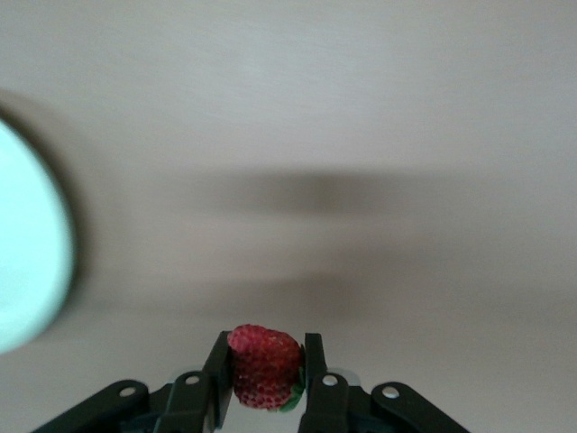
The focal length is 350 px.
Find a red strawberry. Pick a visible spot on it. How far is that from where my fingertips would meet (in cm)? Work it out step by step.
Where the fingertips would meet: pixel (269, 352), depth ≈ 16.4 cm
Red strawberry: pixel (267, 355), depth ≈ 13.7 cm
Forward = object depth - fingertip depth = 13.7 - 16.4 = -2.7 cm
Right of the fingertips ≈ 0.1 cm
Down from the fingertips ≈ -0.9 cm
Straight-line distance = sqrt(forward^2 + right^2 + down^2) = sqrt((-2.7)^2 + 0.1^2 + (-0.9)^2) = 2.8 cm
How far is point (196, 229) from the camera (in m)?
0.256
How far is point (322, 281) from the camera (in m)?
0.262
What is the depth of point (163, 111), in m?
0.235
